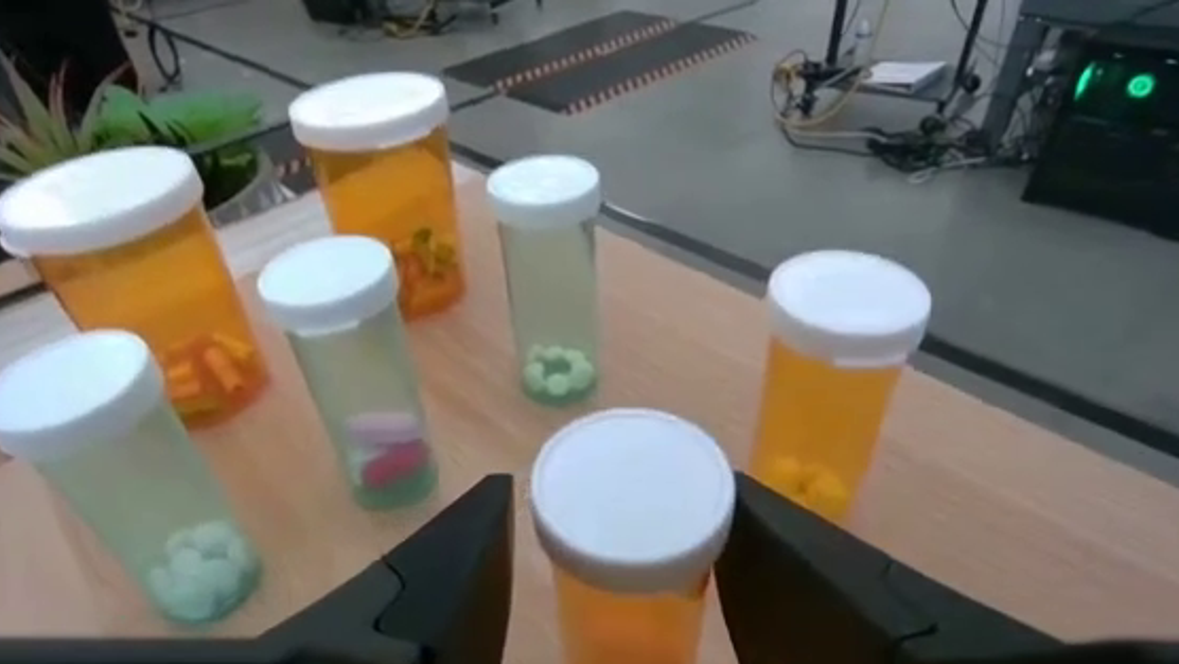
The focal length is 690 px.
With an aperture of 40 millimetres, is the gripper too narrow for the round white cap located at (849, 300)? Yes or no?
No
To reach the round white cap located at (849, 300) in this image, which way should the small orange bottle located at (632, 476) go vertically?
Up
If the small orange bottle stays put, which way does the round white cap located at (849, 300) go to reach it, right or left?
Left
